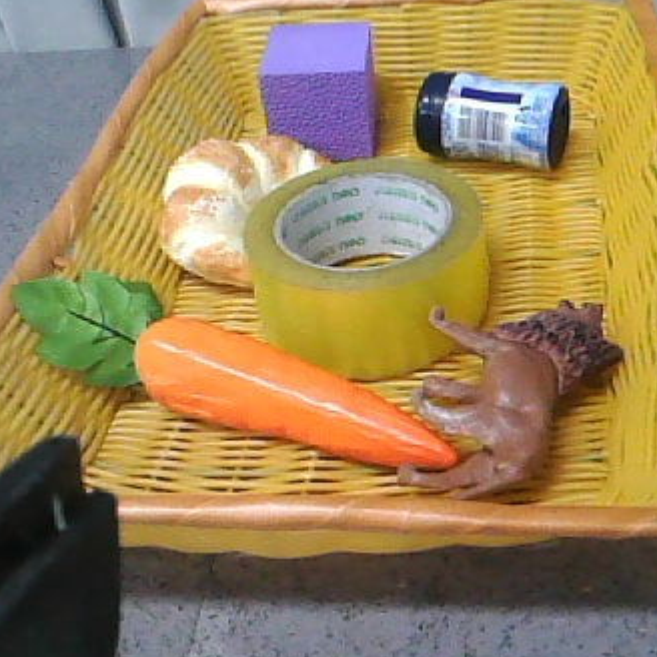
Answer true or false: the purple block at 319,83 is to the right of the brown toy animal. False.
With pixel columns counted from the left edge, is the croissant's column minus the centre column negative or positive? Negative.
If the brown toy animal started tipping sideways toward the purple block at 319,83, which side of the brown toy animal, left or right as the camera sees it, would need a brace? Left.
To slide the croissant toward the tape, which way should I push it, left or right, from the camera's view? Right.
